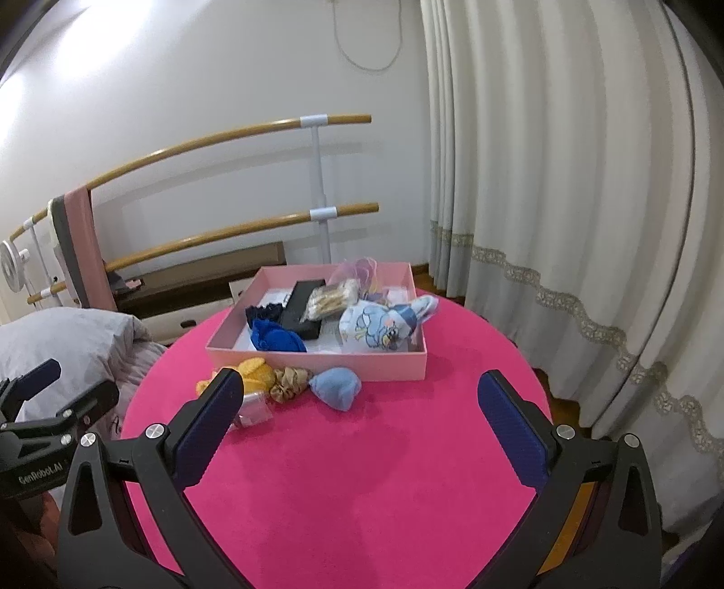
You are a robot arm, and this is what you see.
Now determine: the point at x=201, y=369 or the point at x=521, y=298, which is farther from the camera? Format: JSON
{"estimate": "point at x=521, y=298"}
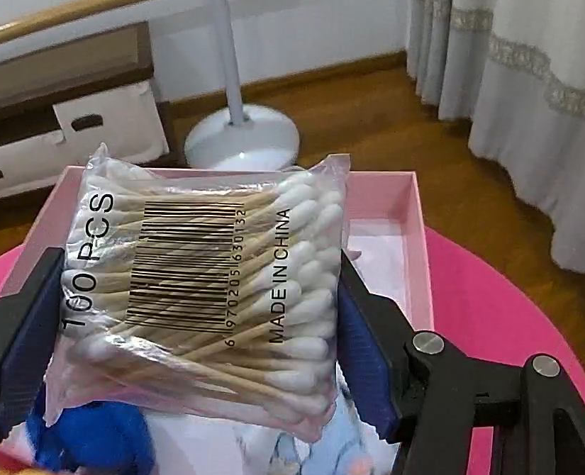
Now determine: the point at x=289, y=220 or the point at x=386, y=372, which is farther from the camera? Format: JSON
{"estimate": "point at x=289, y=220"}
